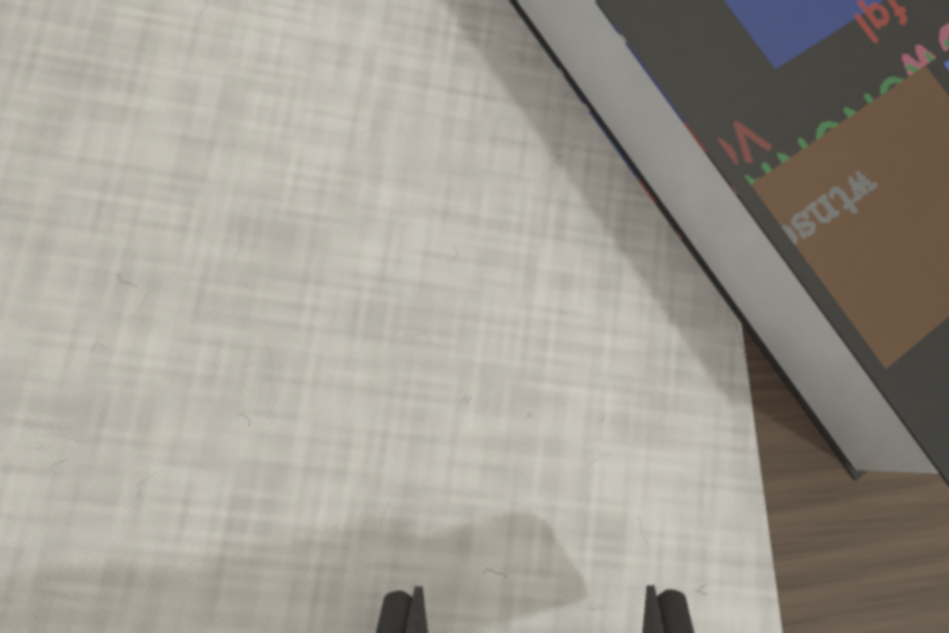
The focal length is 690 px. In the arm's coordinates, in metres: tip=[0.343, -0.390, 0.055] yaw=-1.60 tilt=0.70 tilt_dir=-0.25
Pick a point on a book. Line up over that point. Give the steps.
Book: pixel (865, 195)
Going straight down, the gripper lands at: (524, 600)
Error right in the picture ≈ 0.068 m
Error up in the picture ≈ 0.084 m
Picture right, in the arm's axes = (cos(yaw), sin(yaw)) = (cos(-1.60), sin(-1.60)) = (-0.029, -1.000)
Picture up, in the arm's axes = (-sin(yaw), cos(yaw)) = (1.000, -0.029)
Move = error right × picture right + error up × picture up = 0.068 × (-0.029, -1.000) + 0.084 × (1.000, -0.029) = (0.082, -0.070) m
New position = tip + move = (0.343, -0.390) + (0.082, -0.070) = (0.425, -0.460) m
Length of the move = √(0.082² + (-0.070)²) = 0.108 m
Lined up before the move (within 0.02 m)? 0.108 ≥ 0.02, so no
